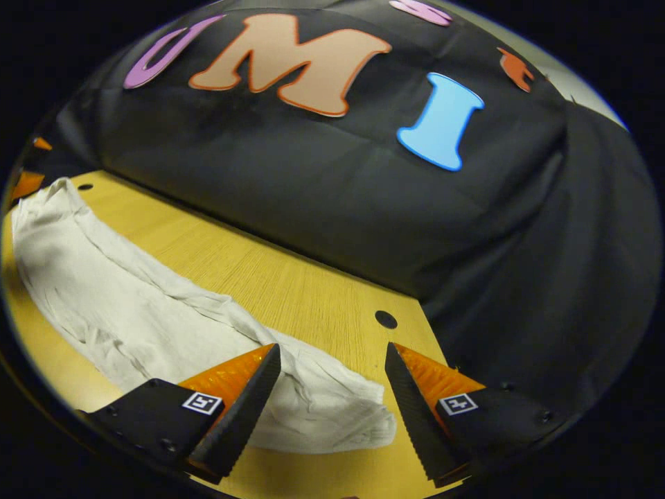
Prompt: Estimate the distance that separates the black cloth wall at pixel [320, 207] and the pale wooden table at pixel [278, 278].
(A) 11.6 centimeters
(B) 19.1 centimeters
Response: (B)

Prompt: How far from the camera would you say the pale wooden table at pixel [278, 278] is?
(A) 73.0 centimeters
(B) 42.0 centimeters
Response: (B)

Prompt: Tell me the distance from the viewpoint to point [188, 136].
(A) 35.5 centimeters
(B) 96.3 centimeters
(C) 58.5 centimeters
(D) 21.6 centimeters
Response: (A)

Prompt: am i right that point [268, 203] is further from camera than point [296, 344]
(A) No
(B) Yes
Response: (B)

